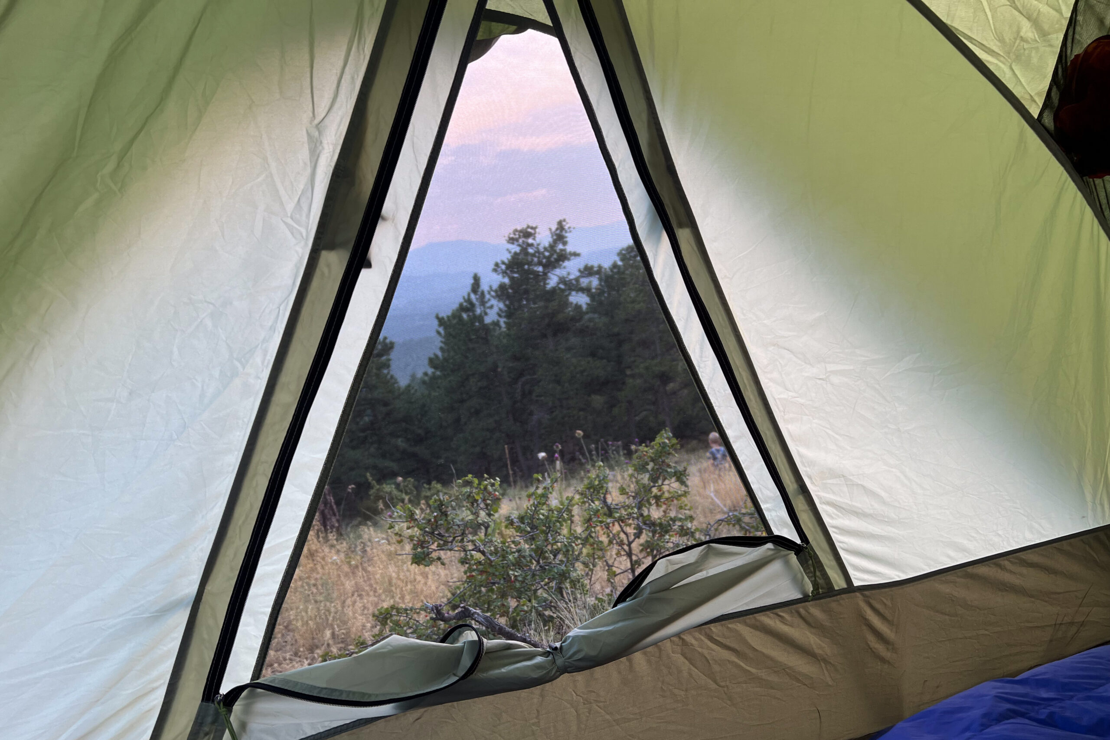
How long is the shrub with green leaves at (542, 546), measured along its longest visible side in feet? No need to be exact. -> Around 5 feet.
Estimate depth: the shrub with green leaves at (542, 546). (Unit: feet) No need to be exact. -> Around 13 feet.
